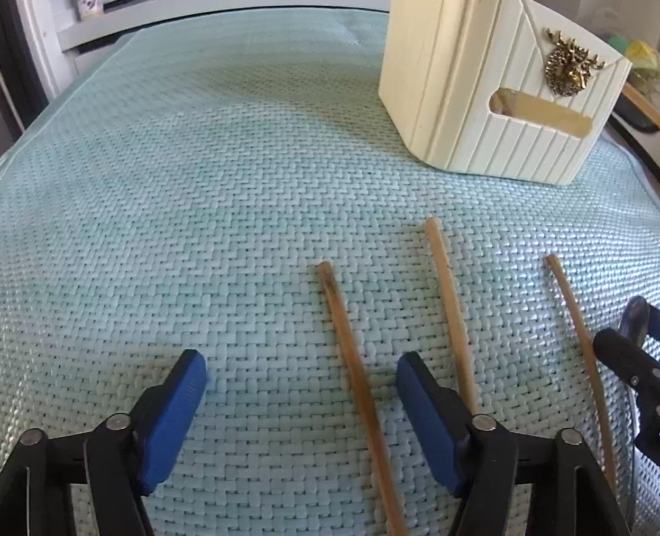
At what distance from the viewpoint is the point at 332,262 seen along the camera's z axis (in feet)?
0.492

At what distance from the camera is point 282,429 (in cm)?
10.6

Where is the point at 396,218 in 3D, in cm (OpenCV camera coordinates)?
(3.5, -2.6, 16.9)

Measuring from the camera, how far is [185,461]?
94 millimetres

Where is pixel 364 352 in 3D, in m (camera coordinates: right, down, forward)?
(0.014, 0.033, 0.126)

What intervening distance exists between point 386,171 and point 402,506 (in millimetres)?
176

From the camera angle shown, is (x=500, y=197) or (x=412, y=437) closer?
(x=412, y=437)

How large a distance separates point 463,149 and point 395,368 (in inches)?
5.49

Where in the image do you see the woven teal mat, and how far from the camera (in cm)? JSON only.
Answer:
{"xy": [196, 187], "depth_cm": 17.2}

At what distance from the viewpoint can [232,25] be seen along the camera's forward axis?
39.0cm

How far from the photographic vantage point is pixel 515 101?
153mm

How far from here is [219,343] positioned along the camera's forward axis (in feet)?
0.402

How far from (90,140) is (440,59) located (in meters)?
0.263

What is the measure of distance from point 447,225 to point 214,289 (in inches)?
4.84

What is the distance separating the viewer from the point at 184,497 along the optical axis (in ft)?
0.282

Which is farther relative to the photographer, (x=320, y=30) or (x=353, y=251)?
(x=320, y=30)

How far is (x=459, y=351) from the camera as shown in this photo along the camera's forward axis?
0.412 feet

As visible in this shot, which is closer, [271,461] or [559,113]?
[271,461]
